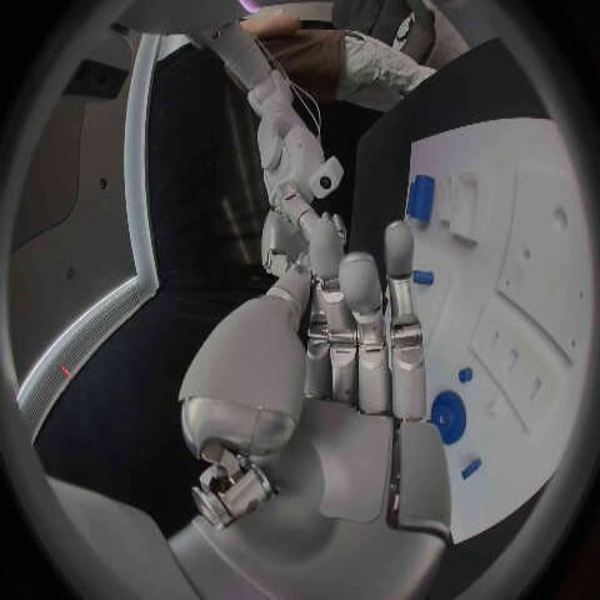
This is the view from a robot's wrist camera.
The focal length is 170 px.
1. Estimate the camera's range to pixel 404,128. Roughly is fine. Spell it out.
twenty-five centimetres
2. Report the depth value at pixel 453,290. Roughly is fine. Spell it out.
eighteen centimetres
3. i need the depth for pixel 439,244
Roughly is fine. Spell it out.
twenty centimetres
4. is pixel 380,193 nearer to camera compared to pixel 391,193
(Y/N)
N
5. What's the distance to pixel 453,279 from the camera position? Roughly is fine. Spell it out.
eighteen centimetres
6. How far off is pixel 454,253 from whoever took this picture? Roughly is fine. Spell it out.
seventeen centimetres
